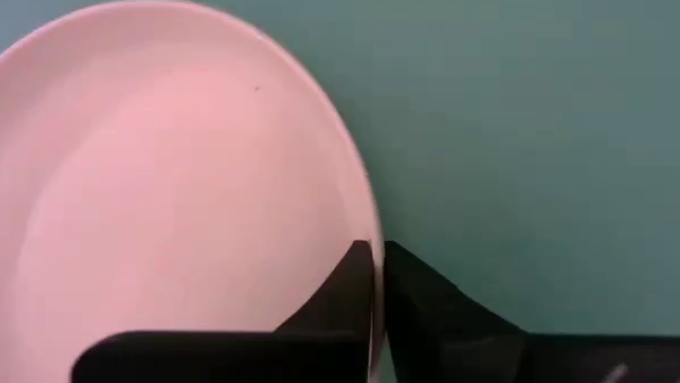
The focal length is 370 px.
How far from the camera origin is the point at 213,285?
0.437 ft

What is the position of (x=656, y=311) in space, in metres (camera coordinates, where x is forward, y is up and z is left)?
(0.104, -0.034, -0.090)

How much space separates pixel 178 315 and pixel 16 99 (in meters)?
0.11

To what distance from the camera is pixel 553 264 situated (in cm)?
11.1

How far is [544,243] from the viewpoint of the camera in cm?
11.2

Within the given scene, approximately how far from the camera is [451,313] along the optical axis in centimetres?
6.4

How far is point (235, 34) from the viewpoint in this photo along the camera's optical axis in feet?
0.40

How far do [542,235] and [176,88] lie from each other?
0.14 meters

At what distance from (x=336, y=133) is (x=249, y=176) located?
40 millimetres

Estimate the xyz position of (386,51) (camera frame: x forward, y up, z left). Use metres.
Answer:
(0.130, 0.049, -0.016)

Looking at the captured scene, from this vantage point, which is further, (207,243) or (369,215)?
(207,243)

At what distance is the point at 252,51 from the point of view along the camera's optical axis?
12.3cm

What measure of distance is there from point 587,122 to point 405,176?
0.06 m

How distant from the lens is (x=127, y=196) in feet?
0.48

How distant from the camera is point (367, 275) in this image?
0.264ft

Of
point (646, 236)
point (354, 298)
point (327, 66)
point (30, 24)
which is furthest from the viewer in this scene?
point (30, 24)

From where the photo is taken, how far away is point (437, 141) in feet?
0.40

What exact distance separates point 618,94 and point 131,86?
172 mm

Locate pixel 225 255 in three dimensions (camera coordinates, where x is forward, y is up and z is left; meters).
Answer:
(0.133, -0.023, 0.042)

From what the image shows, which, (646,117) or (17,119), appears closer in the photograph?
(646,117)

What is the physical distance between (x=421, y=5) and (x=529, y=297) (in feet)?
0.34

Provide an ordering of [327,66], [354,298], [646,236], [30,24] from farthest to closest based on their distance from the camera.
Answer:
[30,24], [327,66], [646,236], [354,298]

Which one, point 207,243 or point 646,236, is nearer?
point 646,236
